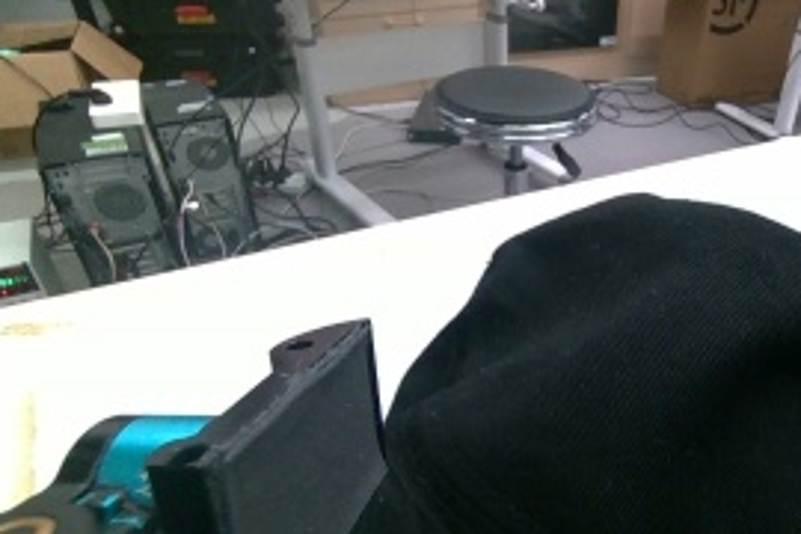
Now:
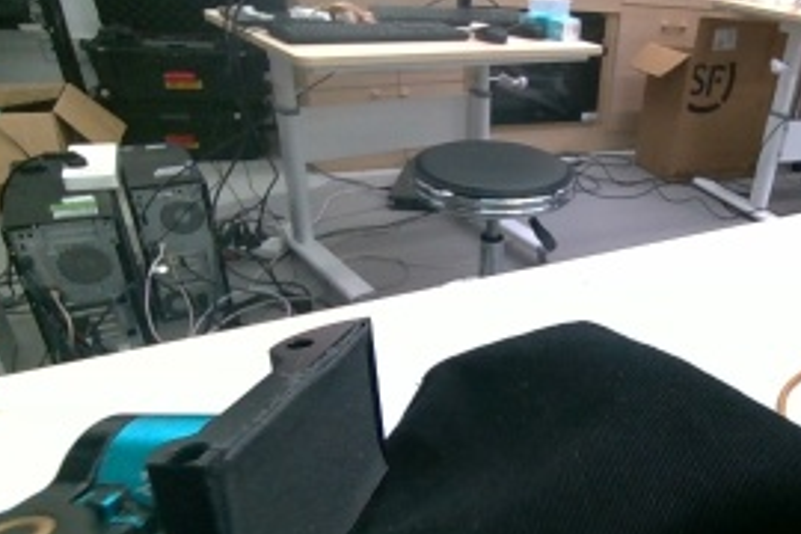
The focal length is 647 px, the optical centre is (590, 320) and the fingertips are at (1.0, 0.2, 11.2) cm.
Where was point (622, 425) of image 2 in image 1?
[696, 264]
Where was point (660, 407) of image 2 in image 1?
[728, 247]
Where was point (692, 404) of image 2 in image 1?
[759, 243]
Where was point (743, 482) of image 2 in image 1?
out of view
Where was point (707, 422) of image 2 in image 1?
[774, 256]
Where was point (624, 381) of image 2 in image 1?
[694, 229]
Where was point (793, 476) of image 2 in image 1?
out of view
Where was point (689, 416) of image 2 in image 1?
[757, 252]
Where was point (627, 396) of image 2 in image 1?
[698, 240]
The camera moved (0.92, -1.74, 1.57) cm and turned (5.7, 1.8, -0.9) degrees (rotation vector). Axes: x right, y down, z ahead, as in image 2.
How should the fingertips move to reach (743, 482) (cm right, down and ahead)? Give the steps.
Same point in image 1: out of view, so can't triangulate
Estimated depth ≈ 11.8 cm
Right of the camera = (x - centre x) * depth / focal length = (743 - 590) * 11.8 / 647 = 2.8 cm
Down from the camera = (y - centre y) * depth / focal length = (482 - 320) * 11.8 / 647 = 3.0 cm
Offset = (right, down, depth) - fingertips = (2.8, 3.0, 11.8) - (1.0, 0.2, 11.2) = (1.8, 2.8, 0.6) cm
Would closing now pinch that exact spot? no
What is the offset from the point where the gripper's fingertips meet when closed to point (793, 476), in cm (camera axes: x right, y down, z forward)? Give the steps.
Same point in image 1: out of view, so can't triangulate
Estimated depth ≈ 11.9 cm
Right of the camera = (x - centre x) * depth / focal length = (793 - 590) * 11.9 / 647 = 3.7 cm
Down from the camera = (y - centre y) * depth / focal length = (476 - 320) * 11.9 / 647 = 2.9 cm
Offset = (right, down, depth) - fingertips = (3.7, 2.9, 11.9) - (1.0, 0.2, 11.2) = (2.7, 2.7, 0.7) cm
Would closing now pinch that exact spot? no
